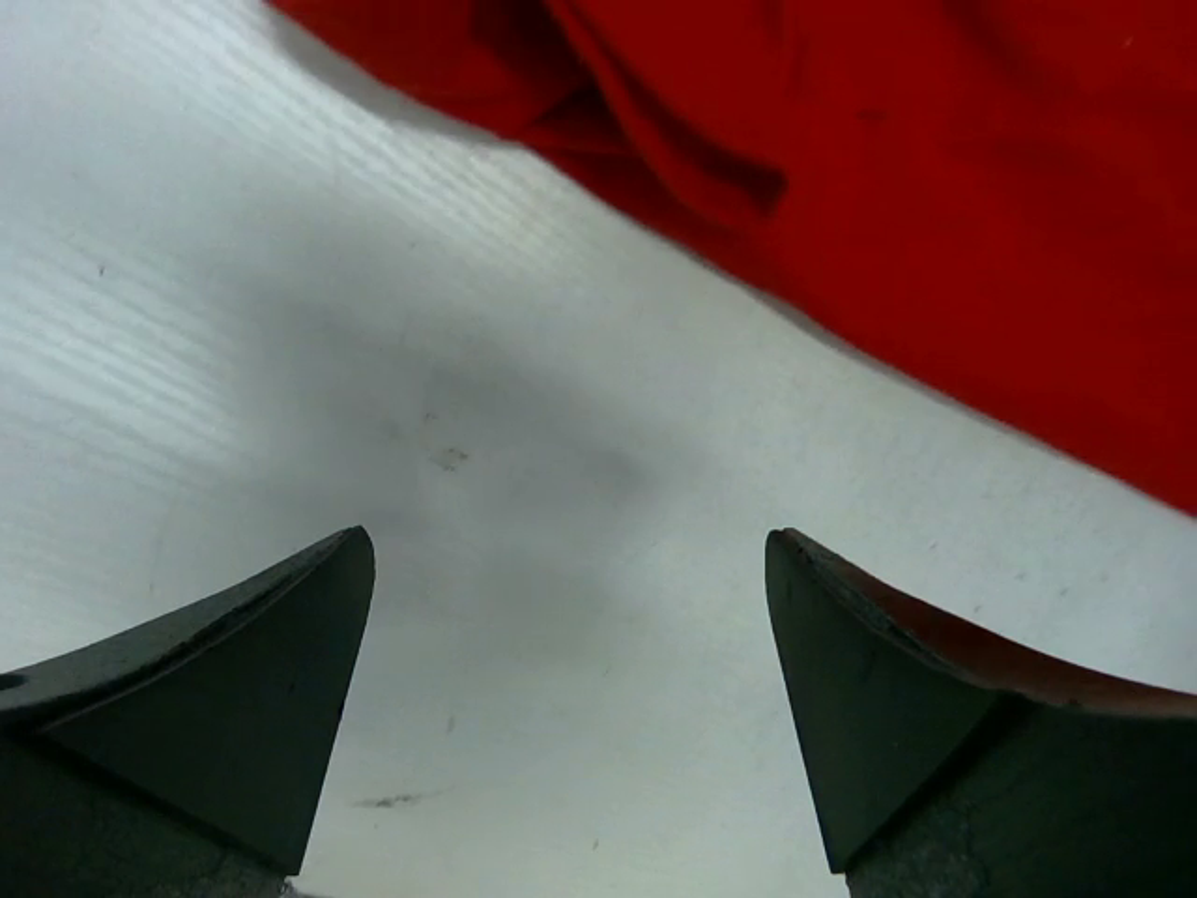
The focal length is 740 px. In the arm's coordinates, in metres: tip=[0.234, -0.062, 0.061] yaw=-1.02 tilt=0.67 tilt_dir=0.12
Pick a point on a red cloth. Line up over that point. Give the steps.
Red cloth: pixel (958, 178)
Going straight down, the gripper lands at: (522, 475)
Error right in the picture ≈ 0.119 m
Error up in the picture ≈ 0.076 m
Picture right, in the arm's axes = (cos(yaw), sin(yaw)) = (cos(-1.02), sin(-1.02)) = (0.523, -0.852)
Picture up, in the arm's axes = (-sin(yaw), cos(yaw)) = (0.852, 0.523)
Move = error right · picture right + error up · picture up = 0.119 · (0.523, -0.852) + 0.076 · (0.852, 0.523) = (0.127, -0.062) m
Target = tip + move = (0.234, -0.062) + (0.127, -0.062) = (0.361, -0.124) m
Distance to move = √(0.127² + (-0.062)²) = 0.141 m
Lined up before moving (within 0.02 m)? 0.141 ≥ 0.02, so no
